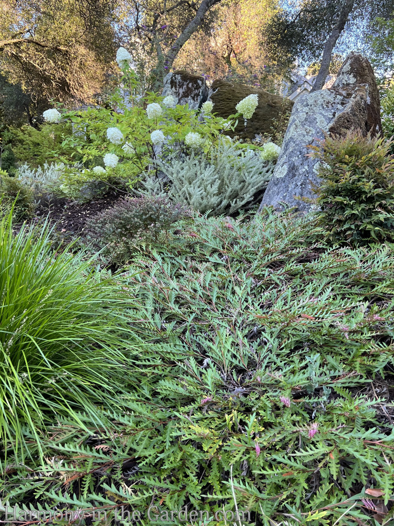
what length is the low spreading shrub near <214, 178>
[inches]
about 39.1 inches

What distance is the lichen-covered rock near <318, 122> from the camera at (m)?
about 2.420 metres

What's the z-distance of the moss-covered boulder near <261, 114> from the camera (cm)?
about 380.1 centimetres

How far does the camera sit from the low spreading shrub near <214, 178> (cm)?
about 274.0 centimetres

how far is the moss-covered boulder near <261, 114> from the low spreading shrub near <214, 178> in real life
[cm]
about 150.5 centimetres

